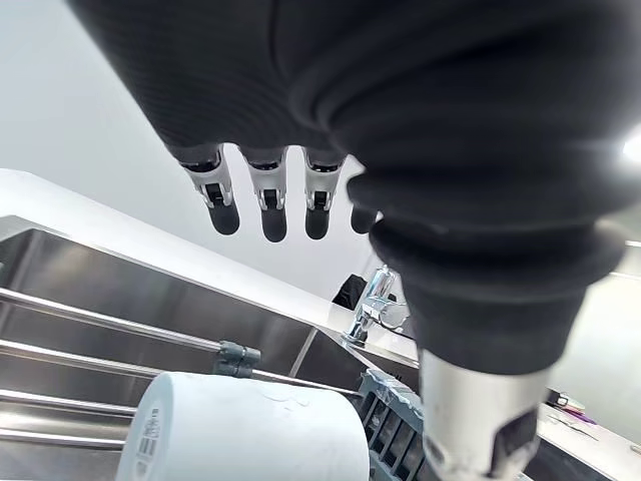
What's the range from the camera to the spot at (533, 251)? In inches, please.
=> Roughly 2 in from the viewpoint.
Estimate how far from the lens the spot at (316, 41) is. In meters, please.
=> I'd say 0.04 m.
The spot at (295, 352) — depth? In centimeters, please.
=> Roughly 52 cm.
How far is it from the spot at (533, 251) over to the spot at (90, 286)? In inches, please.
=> Approximately 16 in.
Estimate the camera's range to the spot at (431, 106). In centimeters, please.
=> Looks like 4 cm.
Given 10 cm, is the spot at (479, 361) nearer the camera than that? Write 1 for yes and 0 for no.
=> 1
